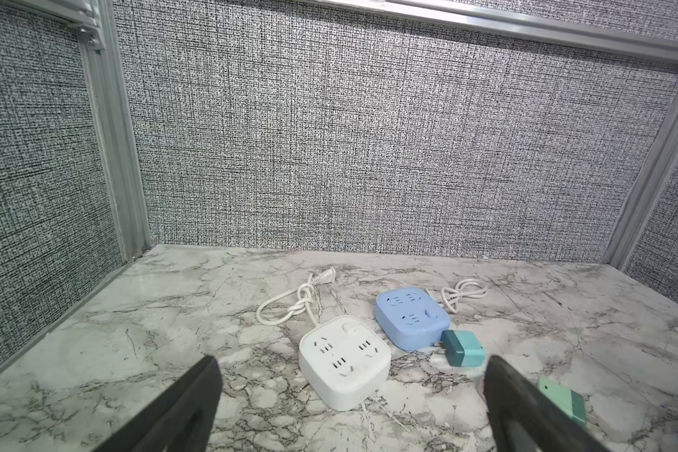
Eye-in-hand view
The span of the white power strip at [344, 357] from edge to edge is 4 inches.
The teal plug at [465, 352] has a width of 2 inches.
